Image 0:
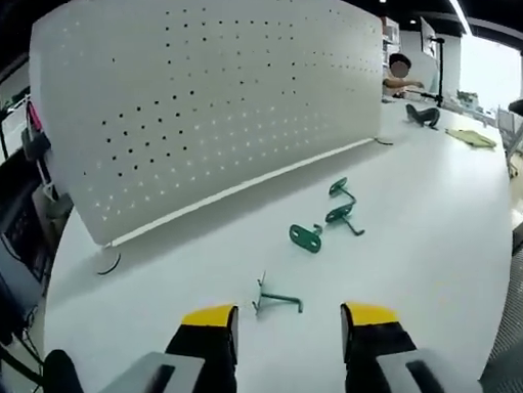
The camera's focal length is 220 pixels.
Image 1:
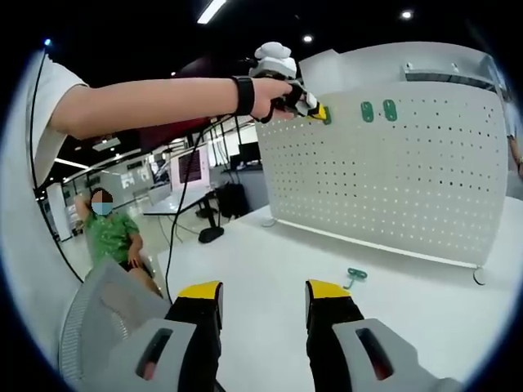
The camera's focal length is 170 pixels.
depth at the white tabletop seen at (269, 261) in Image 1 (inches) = 16.0
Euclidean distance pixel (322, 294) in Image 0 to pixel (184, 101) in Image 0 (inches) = 11.5
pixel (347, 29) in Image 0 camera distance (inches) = 13.3
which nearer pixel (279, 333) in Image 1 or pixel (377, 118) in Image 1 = pixel (279, 333) in Image 1
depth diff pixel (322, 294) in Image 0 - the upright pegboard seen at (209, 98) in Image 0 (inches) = -3.9
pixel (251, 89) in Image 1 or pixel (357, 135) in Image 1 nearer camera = pixel (251, 89) in Image 1
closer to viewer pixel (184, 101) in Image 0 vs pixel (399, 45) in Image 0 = pixel (184, 101) in Image 0
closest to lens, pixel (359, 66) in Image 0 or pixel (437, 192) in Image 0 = pixel (437, 192) in Image 0
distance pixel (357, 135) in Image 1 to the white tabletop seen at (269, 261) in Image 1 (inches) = 14.0
